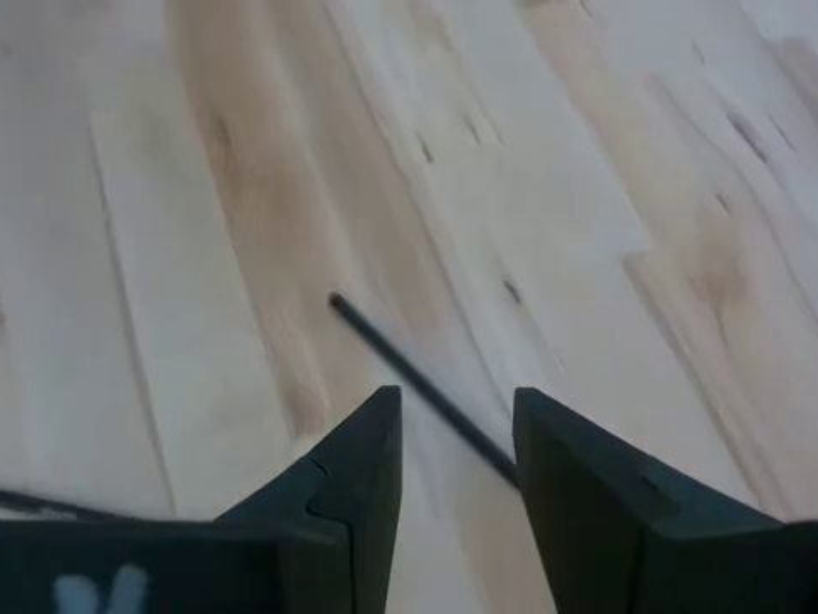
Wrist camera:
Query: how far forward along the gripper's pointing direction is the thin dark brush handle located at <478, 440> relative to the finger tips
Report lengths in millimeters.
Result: 79 mm
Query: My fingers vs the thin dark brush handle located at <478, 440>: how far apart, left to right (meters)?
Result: right 0.016 m
